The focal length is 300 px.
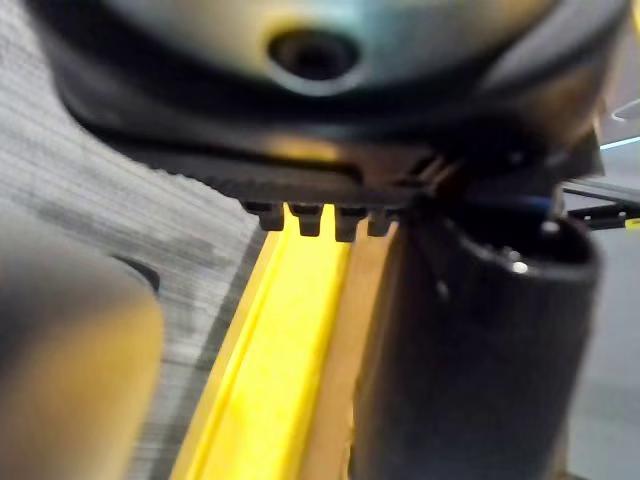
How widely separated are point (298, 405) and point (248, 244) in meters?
0.355

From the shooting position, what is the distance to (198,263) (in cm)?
60.9

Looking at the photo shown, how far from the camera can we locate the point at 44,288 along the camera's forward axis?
0.110 metres

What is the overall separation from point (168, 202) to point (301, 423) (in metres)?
0.473

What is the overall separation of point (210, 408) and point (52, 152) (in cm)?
46.7

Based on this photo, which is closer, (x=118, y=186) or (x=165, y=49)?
(x=165, y=49)

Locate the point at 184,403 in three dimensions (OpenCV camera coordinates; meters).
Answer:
(-0.289, 0.286, 0.585)

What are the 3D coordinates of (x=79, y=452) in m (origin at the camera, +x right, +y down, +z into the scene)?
(-0.103, 0.080, 0.120)

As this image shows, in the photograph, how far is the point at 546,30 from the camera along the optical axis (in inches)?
1.45

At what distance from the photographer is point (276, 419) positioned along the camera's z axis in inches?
18.84

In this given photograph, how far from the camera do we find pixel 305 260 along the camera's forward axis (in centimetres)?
52.5

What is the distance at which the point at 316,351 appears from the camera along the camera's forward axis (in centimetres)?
53.7

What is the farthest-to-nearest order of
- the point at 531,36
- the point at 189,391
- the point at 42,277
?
the point at 189,391
the point at 42,277
the point at 531,36

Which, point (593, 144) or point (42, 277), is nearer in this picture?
point (593, 144)

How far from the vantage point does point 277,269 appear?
0.487 meters

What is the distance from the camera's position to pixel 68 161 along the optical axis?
1.576ft

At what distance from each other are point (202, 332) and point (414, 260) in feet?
2.106

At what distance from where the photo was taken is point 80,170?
49.0cm

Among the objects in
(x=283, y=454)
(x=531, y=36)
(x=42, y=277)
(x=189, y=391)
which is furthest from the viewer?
(x=189, y=391)

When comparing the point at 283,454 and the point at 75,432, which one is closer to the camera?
the point at 75,432

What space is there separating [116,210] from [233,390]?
0.370m

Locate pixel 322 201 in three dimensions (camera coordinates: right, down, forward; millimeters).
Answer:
(-2, -13, 71)

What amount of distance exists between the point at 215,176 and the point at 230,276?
24.66 inches
